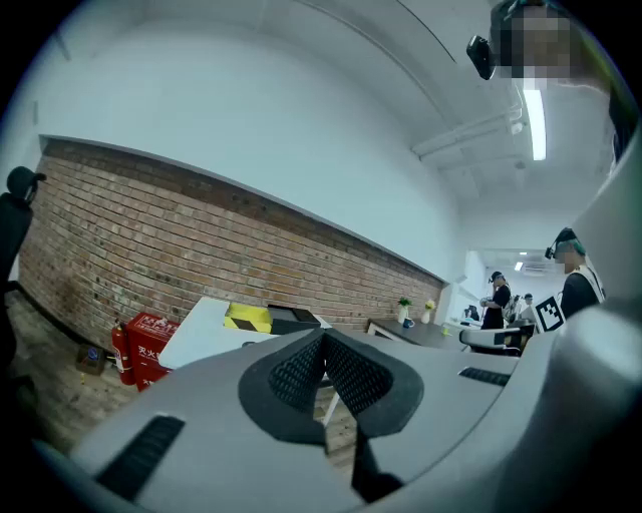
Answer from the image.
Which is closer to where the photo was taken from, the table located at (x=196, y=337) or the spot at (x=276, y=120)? The table located at (x=196, y=337) is in front.
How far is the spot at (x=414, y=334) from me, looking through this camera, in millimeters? The depth is 1128 millimeters.
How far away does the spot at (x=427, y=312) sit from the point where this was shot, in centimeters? 166.1 centimeters, roughly.
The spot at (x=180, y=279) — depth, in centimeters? Looks like 67.5 centimeters.
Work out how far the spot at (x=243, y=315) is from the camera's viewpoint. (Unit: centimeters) The spot at (x=243, y=315) sits about 71.0 centimeters away.
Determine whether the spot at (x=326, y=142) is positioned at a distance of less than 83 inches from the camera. yes
